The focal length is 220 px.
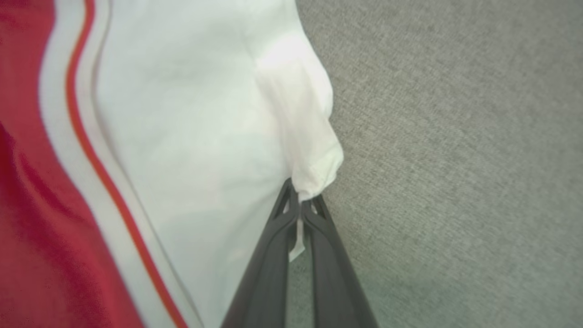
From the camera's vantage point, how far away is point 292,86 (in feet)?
0.32

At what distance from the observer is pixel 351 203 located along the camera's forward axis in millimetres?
99

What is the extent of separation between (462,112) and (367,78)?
0.05m

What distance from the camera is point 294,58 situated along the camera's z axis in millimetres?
100

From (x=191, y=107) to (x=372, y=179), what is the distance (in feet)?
0.29

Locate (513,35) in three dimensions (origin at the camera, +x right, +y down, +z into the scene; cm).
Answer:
(11.0, -6.4, 10.4)

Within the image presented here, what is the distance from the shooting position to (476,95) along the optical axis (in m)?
0.10

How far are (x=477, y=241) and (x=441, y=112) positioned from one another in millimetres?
62

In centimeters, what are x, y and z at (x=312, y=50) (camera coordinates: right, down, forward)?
(1.0, -5.0, 9.8)

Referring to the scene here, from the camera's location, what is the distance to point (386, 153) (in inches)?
3.90

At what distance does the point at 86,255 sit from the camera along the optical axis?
0.10 m

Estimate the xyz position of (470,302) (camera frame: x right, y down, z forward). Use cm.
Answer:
(8.3, 6.4, 10.0)

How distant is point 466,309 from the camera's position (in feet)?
0.33

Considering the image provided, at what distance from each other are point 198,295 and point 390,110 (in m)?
0.12

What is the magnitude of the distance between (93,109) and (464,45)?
17.5 cm

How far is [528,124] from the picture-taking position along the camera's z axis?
4.02 inches

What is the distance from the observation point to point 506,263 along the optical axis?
10.0 centimetres

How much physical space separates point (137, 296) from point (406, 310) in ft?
0.40
